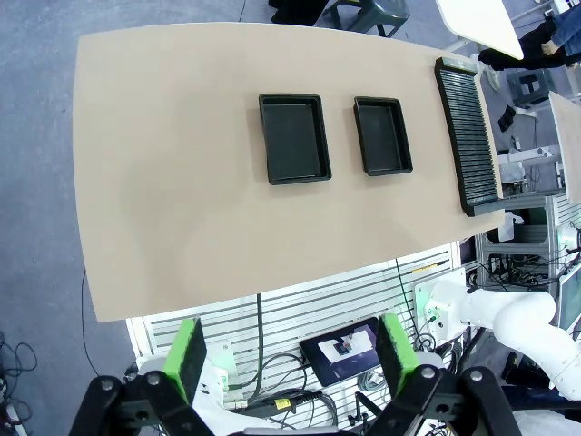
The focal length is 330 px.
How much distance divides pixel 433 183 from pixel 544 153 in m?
1.110

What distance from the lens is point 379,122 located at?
2.502 feet

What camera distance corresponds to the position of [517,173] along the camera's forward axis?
217.3cm

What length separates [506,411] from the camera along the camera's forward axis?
0.229ft

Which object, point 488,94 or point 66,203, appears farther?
point 488,94

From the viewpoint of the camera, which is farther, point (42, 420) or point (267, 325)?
point (42, 420)

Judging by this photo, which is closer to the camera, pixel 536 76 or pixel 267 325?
pixel 267 325

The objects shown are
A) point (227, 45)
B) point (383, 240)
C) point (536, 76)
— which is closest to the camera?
point (227, 45)

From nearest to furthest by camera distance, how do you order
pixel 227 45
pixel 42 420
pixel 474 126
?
1. pixel 227 45
2. pixel 474 126
3. pixel 42 420

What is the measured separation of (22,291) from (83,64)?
3.935ft

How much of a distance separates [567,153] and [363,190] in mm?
1389

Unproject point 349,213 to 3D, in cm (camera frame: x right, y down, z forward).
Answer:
(13.1, -1.8, 73.0)

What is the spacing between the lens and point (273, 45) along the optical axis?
0.671m

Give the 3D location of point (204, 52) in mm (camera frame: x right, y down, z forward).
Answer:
(-183, -360, 614)

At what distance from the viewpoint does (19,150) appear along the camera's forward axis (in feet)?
3.628

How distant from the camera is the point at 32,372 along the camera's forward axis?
1.110 m

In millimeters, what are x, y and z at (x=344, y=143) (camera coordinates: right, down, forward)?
(123, -179, 729)

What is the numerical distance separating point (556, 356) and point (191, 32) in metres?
1.082

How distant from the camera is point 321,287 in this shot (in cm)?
84.9

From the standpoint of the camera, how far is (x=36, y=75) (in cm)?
112.1

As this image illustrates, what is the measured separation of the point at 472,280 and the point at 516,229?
488 mm

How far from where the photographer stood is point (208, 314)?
73.8 cm

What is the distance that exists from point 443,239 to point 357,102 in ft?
1.447
